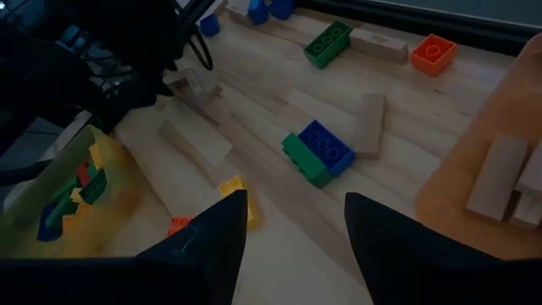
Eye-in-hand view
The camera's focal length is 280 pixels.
1. In a depth image where larger numbers mean farther from the camera, which would have the smaller value, the wooden block at (503,162) or the green brick at (332,41)?
The wooden block
2. From the camera's perspective, is 'to the left of the Jenga block at (366,141)' a wrong description of where the wooden block at (503,162) is?
Yes
3. If the arm slides the green brick at (332,41) to the right in the image, does that move it away from or toward the wooden block at (503,162)?
Toward
4. In a coordinate system for this image where y increases upward, would the green brick at (332,41) get a lower y value than the Jenga block at (366,141)?
No
5. Suppose the image is cut down the middle and the two halves trade places. Would the Jenga block at (366,141) then sit in the left-hand half?
Yes
6. Suppose the image is a map with north at the top. Is the Jenga block at (366,141) north of the green brick at (332,41)?
No
